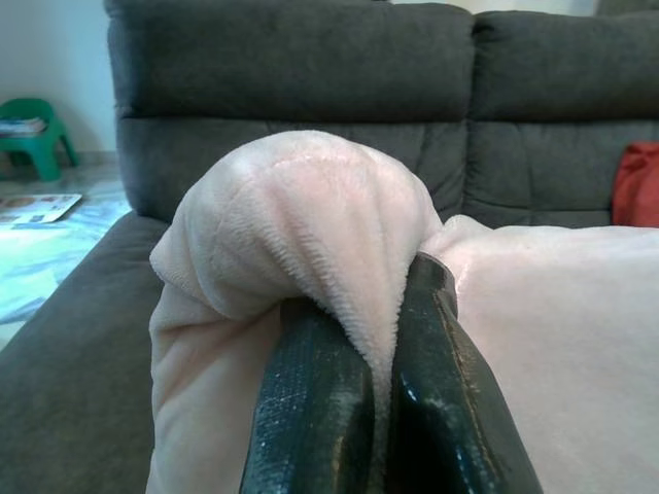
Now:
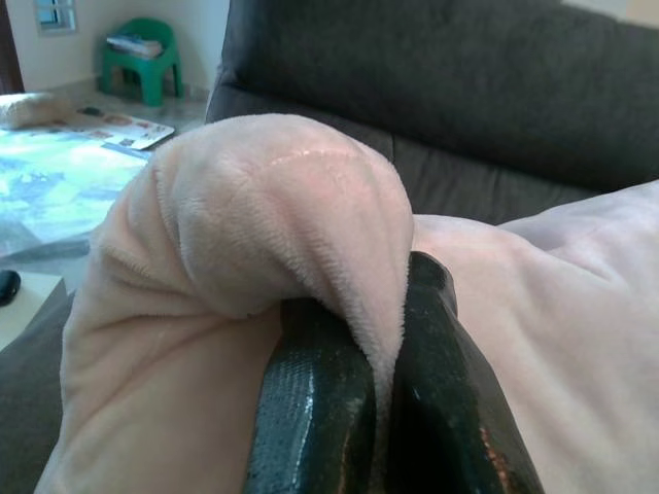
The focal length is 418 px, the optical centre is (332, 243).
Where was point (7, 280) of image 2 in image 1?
out of view
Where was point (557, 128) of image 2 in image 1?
[375, 84]
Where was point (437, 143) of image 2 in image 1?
[298, 118]
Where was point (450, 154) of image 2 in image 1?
[310, 123]
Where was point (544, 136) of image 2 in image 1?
[369, 92]
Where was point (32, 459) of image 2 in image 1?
[72, 365]
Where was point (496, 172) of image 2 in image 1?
[347, 127]
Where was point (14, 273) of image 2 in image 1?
out of view
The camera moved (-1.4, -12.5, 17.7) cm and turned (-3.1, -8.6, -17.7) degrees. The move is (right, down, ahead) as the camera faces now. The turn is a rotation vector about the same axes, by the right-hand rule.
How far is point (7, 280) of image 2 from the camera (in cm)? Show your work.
Match in image 1: out of view, so can't triangulate
Depth by eye ≈ 74.9 cm
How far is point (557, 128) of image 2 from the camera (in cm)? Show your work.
Match in image 1: (375, 84)
Lens distortion: small
With the camera's turn undone = (375, 84) rotated by (3.1, 8.6, 17.7) degrees = (494, 83)
Disparity in x = 494 − 557 = -63 px
Pixels from centre = 494 − 332 = 162 px
Depth = (focal length × move right − pixels from centre × move ahead) / disparity = (418 × (-1.4) − 162 × 17.7) / (-63) = (-585.2 − 2867.4) / (-63) = -3452.6 / (-63) = 54.8 cm
